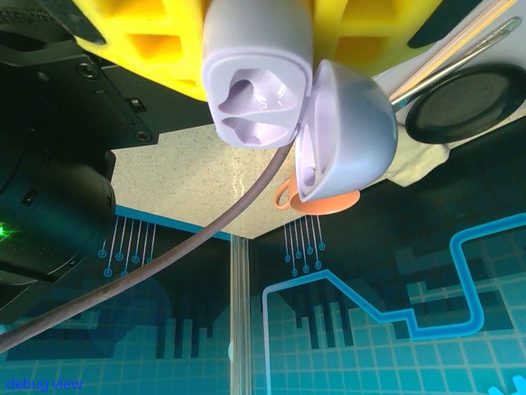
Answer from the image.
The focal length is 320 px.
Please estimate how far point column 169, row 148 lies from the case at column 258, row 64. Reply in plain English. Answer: It comes to 0.490 meters.
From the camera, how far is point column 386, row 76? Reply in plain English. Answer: Estimated at 0.397 meters.
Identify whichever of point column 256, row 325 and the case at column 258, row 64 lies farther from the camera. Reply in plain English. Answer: Point column 256, row 325 lies farther out.
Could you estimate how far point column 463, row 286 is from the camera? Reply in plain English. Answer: Roughly 0.495 meters.
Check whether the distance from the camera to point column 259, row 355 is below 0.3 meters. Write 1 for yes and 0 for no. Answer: 0
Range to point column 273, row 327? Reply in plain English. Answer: 0.774 meters, roughly.
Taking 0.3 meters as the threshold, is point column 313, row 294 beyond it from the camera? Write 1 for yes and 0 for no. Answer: 1
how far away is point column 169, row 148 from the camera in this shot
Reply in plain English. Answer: The depth is 0.515 meters.
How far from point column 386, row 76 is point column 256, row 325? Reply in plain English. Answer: Around 0.658 meters.
